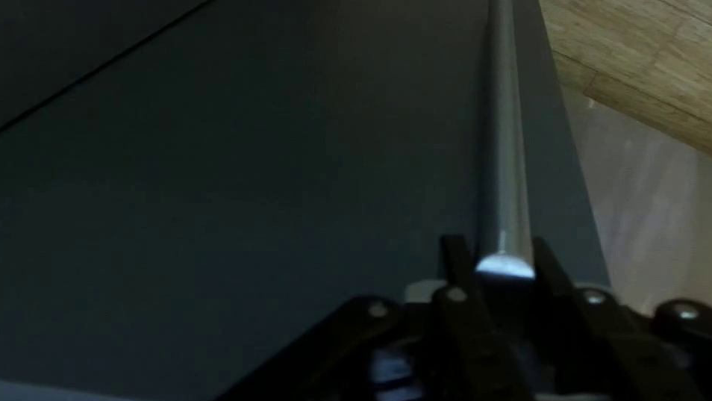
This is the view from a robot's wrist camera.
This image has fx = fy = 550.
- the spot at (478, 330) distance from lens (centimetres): 10.5
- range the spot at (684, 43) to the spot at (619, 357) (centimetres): 95.2
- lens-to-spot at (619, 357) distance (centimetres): 9.3
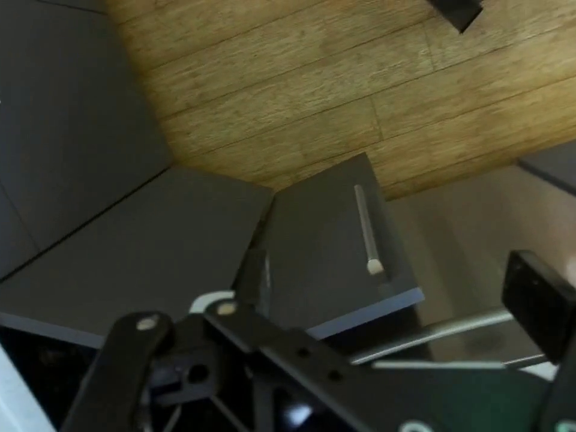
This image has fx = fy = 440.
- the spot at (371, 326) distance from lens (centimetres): 63.7
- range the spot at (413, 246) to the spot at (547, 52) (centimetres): 71.7
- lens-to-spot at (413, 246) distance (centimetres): 91.1
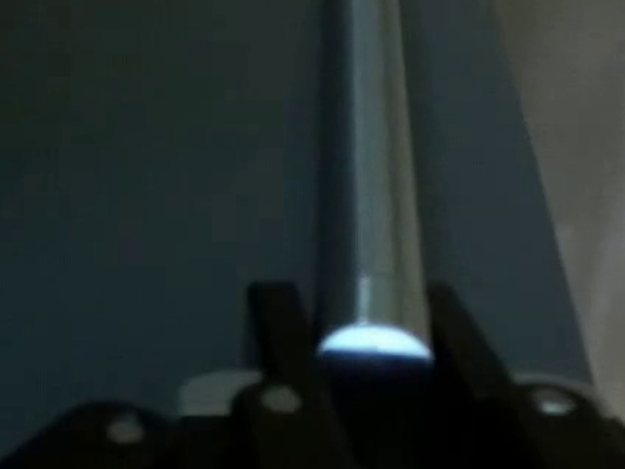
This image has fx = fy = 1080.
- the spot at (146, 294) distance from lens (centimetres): 18.9
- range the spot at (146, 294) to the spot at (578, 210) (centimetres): 44.3
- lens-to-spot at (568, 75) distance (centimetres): 73.3
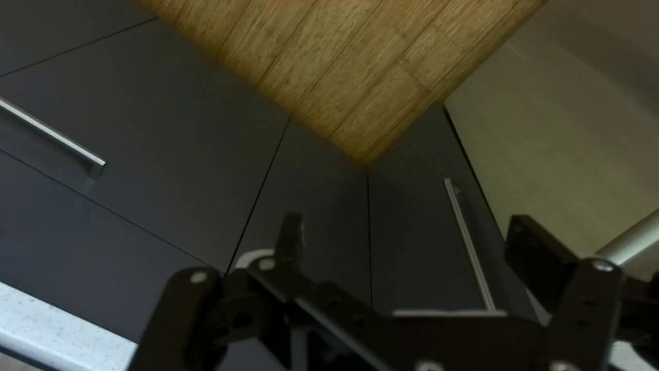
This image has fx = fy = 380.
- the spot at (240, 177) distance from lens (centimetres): 74.9
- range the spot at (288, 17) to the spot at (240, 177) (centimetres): 53.7
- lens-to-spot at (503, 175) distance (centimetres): 64.5
